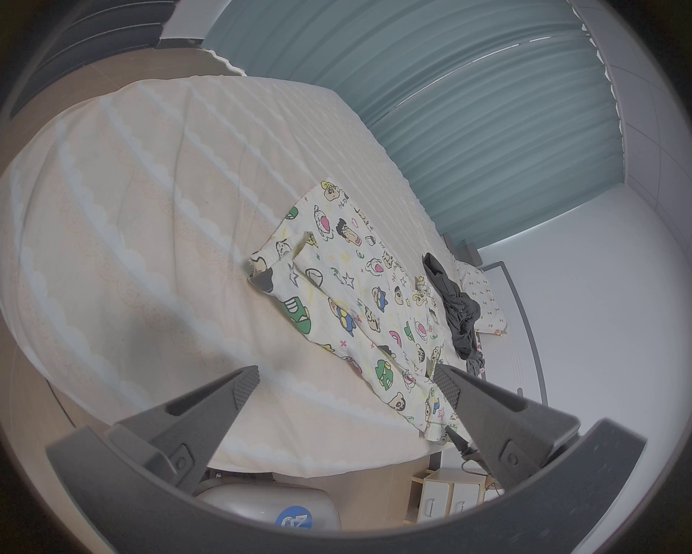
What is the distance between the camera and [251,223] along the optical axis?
0.198 meters

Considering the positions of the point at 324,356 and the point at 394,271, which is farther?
the point at 394,271

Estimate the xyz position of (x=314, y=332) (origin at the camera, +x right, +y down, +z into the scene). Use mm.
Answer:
(-33, 60, 198)

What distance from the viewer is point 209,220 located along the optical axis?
0.160 meters

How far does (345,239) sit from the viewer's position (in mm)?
335

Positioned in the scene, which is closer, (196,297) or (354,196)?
(196,297)

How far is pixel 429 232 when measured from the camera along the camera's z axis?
41.32 inches

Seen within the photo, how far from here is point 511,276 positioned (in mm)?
1423

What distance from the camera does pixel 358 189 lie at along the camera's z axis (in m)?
0.475

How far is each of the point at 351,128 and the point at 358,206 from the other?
566 mm

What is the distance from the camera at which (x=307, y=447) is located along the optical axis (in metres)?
0.151

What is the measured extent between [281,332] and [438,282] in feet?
2.100

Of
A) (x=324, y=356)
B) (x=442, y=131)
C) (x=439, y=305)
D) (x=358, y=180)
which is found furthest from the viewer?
(x=442, y=131)

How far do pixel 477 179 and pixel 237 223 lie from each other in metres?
1.826

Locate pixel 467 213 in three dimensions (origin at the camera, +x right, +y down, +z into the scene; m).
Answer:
(1.175, -0.607, 1.542)

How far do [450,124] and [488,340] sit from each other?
1.687 m

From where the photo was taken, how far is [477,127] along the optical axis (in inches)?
38.02

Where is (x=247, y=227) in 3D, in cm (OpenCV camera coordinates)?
(-10.9, -5.6, 19.3)

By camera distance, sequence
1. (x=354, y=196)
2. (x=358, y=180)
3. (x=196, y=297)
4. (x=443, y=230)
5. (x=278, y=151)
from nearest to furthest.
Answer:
(x=196, y=297), (x=278, y=151), (x=354, y=196), (x=358, y=180), (x=443, y=230)

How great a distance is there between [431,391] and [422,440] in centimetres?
11.0

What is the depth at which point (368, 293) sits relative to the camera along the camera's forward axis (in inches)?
12.86

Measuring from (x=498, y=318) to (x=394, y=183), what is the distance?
1.291 meters
